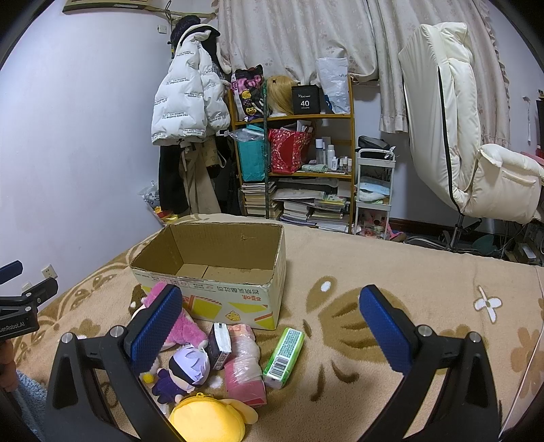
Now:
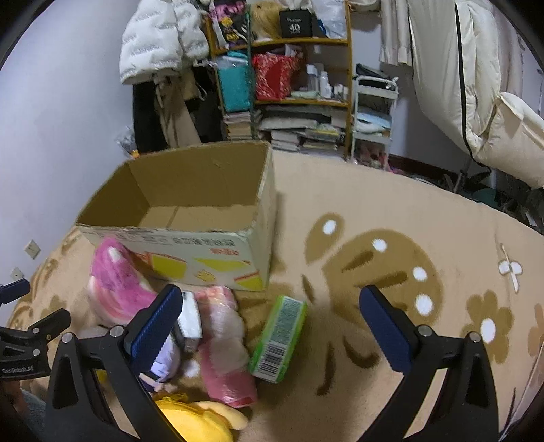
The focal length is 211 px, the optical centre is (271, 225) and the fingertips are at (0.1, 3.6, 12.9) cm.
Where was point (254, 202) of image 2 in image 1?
[271, 267]
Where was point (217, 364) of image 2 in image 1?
[238, 375]
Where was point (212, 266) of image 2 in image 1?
[240, 308]
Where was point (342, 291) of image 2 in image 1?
[332, 331]
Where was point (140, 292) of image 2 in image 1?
[186, 322]
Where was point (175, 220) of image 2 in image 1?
[206, 276]
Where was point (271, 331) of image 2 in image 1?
[279, 349]
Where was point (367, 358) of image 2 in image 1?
[350, 376]
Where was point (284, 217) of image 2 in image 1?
[291, 278]
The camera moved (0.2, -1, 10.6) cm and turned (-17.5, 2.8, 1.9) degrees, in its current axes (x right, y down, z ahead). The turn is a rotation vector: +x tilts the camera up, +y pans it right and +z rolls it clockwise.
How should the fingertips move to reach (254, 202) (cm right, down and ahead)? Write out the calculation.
Same point in image 1: (271, 267)
Lens distortion: small
Corrected for the turn = (271, 267) rotated by (17.5, -2.8, -1.9) degrees = (261, 202)
Parallax in x = 261 − 254 = 7 px, too small to triangulate
Depth by eye ≈ 32.2 cm
Right of the camera = (x − centre x) × depth / focal length = (254 − 271) × 32.2 / 211 = -2.6 cm
Down from the camera = (y − centre y) × depth / focal length = (202 − 225) × 32.2 / 211 = -3.5 cm
From the fingertips = (right, down, depth) − fingertips = (-2.6, -3.5, 32.2) − (0.1, 3.6, 12.9) = (-2.7, -7.1, 19.3) cm
Would closing now pinch that exact spot? no
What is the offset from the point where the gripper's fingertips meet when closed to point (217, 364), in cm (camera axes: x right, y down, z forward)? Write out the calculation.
Same point in image 1: (238, 375)
Lens distortion: too large to triangulate
Depth by eye ≈ 16.4 cm
Right of the camera ≈ -5.2 cm
Down from the camera ≈ 13.3 cm
From the fingertips = (right, down, depth) − fingertips = (-5.2, 13.3, 16.4) − (0.1, 3.6, 12.9) = (-5.3, 9.7, 3.5) cm
Would closing now pinch that exact spot? no
